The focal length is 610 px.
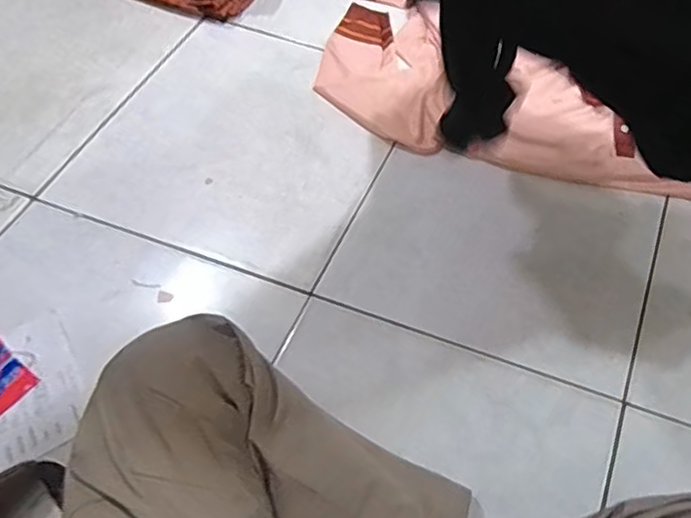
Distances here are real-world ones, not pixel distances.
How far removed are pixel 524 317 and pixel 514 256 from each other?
0.288ft

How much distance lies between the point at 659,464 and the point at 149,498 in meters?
0.501

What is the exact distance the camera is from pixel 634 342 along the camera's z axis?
0.694m

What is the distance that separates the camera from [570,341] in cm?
71.6

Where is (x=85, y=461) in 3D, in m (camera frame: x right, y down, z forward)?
(-0.190, 0.155, 0.547)

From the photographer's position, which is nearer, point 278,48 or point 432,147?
point 432,147

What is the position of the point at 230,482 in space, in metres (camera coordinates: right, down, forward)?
(-0.084, 0.180, 0.542)

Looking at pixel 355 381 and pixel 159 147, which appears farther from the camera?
pixel 159 147

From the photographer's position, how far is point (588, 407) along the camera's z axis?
25.83 inches

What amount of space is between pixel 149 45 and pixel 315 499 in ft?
2.644

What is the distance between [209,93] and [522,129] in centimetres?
48.6

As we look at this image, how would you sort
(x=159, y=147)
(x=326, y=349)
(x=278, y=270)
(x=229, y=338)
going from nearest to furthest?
1. (x=229, y=338)
2. (x=326, y=349)
3. (x=278, y=270)
4. (x=159, y=147)

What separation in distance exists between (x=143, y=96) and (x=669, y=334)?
0.839 metres

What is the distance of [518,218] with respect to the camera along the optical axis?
31.66 inches

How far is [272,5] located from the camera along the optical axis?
1093 mm

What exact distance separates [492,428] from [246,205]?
0.448 metres

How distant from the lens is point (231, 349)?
58.6cm

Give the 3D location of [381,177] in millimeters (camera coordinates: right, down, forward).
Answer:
(58, -116, 866)

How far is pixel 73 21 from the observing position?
3.691ft

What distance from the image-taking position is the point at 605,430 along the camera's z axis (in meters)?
0.643

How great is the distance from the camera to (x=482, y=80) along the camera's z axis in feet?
1.986

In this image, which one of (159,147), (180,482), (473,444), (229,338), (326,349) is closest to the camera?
(180,482)
